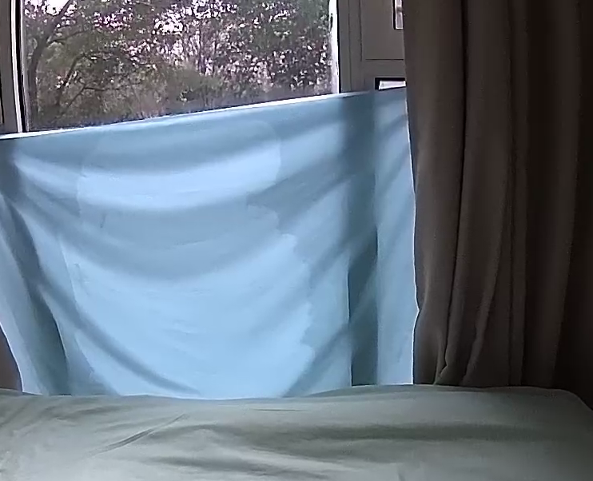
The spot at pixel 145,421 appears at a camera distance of 0.919 metres.
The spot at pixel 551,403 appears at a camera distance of 0.817 metres.
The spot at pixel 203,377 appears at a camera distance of 1.240 metres.
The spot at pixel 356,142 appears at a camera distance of 1.058 metres.
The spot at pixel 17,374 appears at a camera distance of 1.281 metres.
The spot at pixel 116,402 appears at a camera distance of 1.010 metres.
